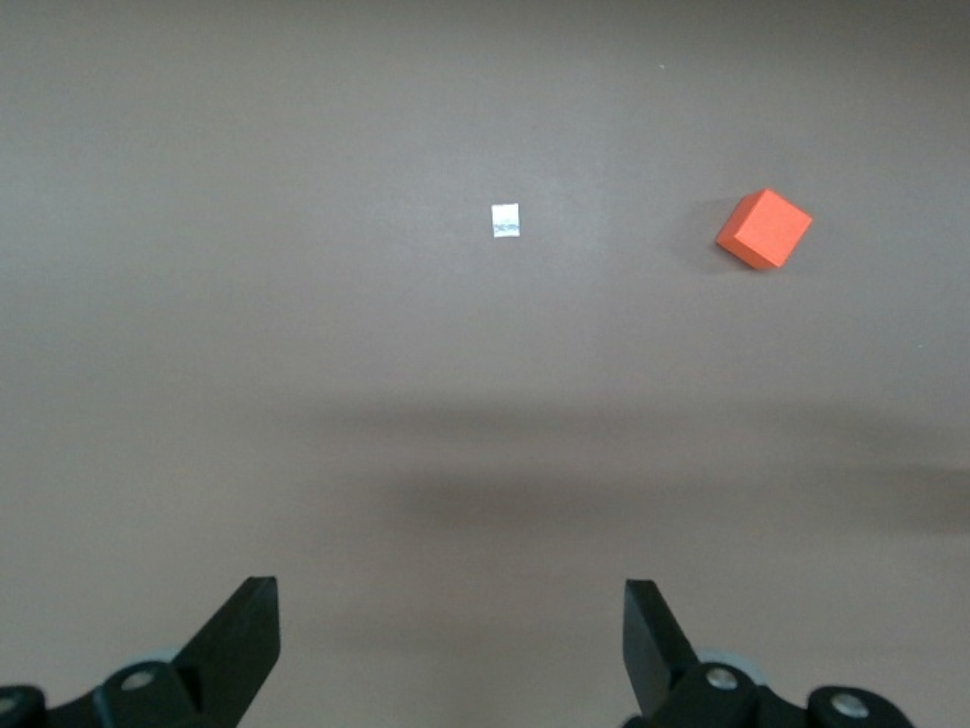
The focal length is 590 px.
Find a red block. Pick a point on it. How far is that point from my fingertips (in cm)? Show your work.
Where the fingertips would meet: at (452, 592), depth ≈ 16.4 cm
Red block: at (766, 226), depth ≈ 49.8 cm
Forward = object depth - fingertip depth = 49.8 - 16.4 = 33.4 cm
Right of the fingertips ≈ 24.6 cm
Down from the fingertips ≈ -18.5 cm
Total distance = √(forward² + right² + down²) = √(33.4² + 24.6² + (-18.5)²) = 45.4 cm
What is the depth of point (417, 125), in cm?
53.8
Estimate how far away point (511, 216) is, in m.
0.548
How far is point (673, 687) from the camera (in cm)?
11.0
